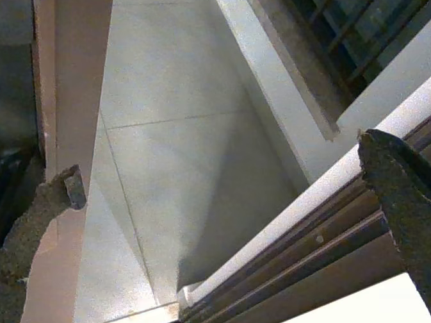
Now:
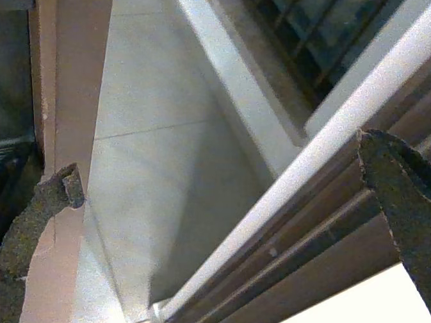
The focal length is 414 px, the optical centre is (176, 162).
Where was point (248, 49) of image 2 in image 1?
[282, 42]
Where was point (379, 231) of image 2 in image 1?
out of view
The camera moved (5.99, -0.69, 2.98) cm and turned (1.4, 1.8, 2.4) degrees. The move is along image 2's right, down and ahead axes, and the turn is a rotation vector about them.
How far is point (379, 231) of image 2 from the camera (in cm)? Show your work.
Same point in image 1: out of view, so can't triangulate
Depth ≈ 39.7 cm
